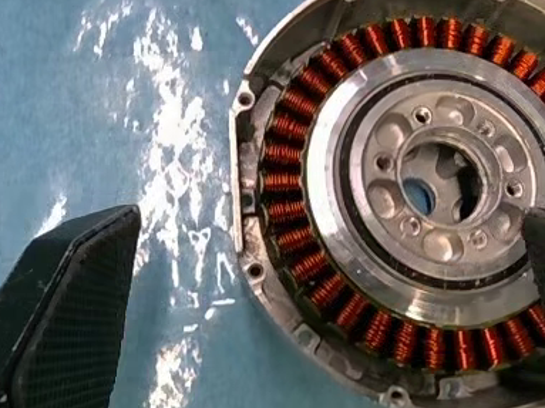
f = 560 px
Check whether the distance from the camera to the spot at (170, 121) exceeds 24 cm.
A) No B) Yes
A
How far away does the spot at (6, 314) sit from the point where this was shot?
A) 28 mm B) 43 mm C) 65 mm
C
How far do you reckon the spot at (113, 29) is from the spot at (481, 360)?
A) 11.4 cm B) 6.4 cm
A
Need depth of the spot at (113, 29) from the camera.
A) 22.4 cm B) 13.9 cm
B
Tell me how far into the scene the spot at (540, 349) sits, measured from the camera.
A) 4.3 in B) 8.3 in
A
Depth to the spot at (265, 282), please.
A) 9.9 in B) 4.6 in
B
